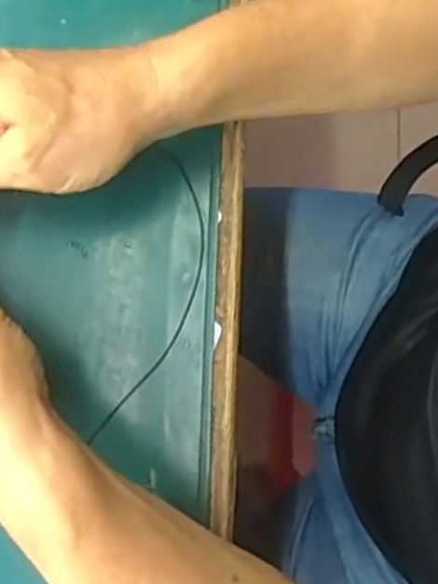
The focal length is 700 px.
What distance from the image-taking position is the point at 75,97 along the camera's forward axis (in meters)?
0.293

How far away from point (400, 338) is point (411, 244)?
0.112m

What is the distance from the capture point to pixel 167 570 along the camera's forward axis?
290 millimetres

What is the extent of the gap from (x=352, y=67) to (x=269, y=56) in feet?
0.164

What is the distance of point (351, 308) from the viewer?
0.578 meters

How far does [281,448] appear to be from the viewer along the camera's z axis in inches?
44.18

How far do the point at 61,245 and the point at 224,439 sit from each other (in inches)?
5.31

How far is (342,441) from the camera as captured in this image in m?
0.521

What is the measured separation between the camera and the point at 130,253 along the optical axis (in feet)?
1.245

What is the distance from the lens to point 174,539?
30.4cm

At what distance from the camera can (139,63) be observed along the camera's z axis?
0.301 meters

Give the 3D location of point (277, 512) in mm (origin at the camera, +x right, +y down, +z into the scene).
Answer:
(56, 208, 712)

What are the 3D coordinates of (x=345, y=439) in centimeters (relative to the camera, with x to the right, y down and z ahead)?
(8.9, 10.1, 51.7)

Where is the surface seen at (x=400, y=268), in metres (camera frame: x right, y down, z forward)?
(0.144, -0.021, 0.560)

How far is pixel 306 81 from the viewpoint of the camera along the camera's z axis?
13.01 inches
